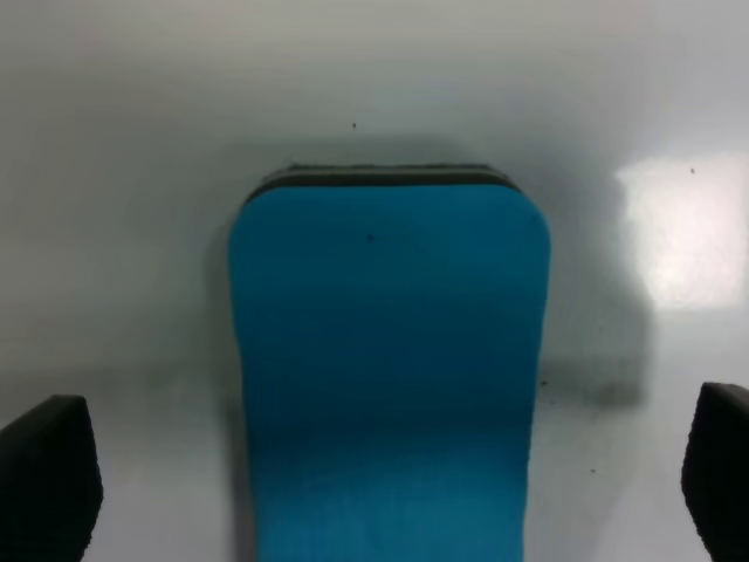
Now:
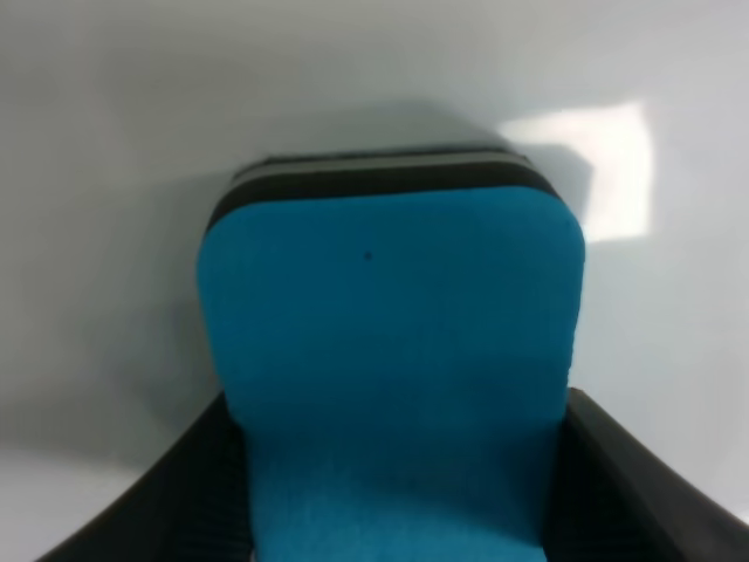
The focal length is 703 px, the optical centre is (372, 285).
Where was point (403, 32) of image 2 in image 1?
out of view
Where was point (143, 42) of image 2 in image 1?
out of view
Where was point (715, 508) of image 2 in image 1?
on the gripper
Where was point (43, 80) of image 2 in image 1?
out of view
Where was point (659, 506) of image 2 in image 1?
on the gripper
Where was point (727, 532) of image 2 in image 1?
on the gripper
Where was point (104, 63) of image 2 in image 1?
out of view
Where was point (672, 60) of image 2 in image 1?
out of view
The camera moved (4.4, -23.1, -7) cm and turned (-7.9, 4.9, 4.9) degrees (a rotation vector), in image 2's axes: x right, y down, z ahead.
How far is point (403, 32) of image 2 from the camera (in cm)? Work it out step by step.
In image 1: out of view, so can't triangulate
Depth ~ 11.3 cm
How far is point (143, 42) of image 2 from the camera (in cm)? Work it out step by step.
In image 1: out of view, so can't triangulate
Depth ~ 11.1 cm
